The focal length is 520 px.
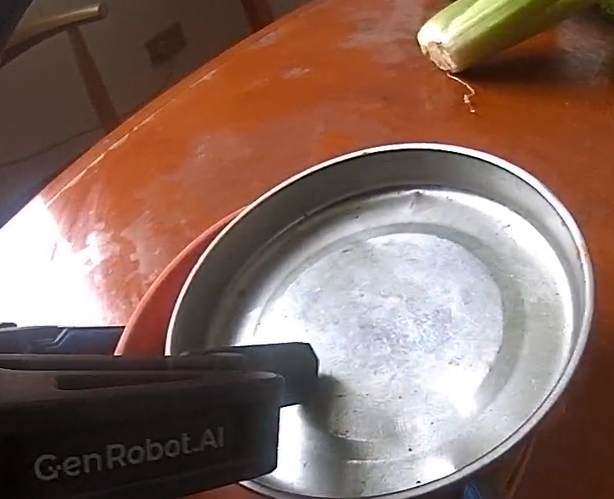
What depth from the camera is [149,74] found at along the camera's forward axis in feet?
3.730

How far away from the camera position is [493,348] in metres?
0.146

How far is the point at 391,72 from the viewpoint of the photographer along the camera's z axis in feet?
1.144

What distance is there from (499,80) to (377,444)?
0.282m

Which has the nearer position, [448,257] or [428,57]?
[448,257]

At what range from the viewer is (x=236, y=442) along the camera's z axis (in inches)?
3.34

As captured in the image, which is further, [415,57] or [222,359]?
[415,57]

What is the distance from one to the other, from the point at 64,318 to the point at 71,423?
0.191 meters

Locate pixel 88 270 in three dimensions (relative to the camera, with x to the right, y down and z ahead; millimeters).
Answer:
(-112, 8, 253)

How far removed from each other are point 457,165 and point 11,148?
0.930 meters

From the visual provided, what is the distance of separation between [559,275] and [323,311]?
0.263 feet

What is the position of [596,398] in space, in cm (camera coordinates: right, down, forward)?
(10.9, 5.2, 16.9)

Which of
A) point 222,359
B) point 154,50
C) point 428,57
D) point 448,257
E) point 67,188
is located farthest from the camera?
point 154,50

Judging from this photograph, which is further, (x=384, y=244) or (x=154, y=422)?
(x=384, y=244)

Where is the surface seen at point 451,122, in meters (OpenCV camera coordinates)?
(0.085, -0.078, 0.298)

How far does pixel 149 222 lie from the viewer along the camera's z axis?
0.887 ft

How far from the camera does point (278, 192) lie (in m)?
0.205

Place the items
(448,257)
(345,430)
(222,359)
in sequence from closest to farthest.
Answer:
(222,359) → (345,430) → (448,257)

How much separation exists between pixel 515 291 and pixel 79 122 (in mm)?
1003

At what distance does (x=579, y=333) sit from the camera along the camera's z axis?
121 mm

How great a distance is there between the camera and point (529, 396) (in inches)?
4.97

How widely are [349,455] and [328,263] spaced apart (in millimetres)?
76

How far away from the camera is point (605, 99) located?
1.013ft
